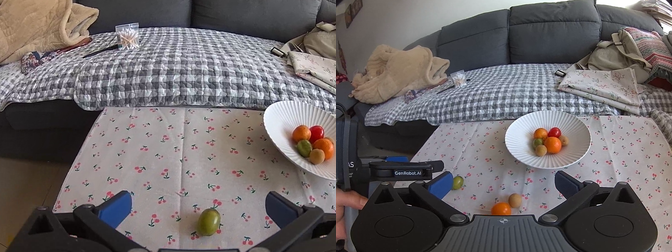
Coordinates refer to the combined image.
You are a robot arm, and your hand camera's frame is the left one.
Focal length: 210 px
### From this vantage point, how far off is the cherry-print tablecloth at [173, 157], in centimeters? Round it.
Approximately 34 centimeters

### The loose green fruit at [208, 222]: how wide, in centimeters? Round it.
Approximately 3 centimeters

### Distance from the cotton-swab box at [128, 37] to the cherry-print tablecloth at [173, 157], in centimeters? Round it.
Approximately 43 centimeters

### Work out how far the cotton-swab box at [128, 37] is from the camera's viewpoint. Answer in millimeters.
Approximately 532 millimeters

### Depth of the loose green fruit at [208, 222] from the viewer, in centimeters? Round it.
Approximately 24 centimeters

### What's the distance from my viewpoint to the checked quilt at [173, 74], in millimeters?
Approximately 442 millimeters

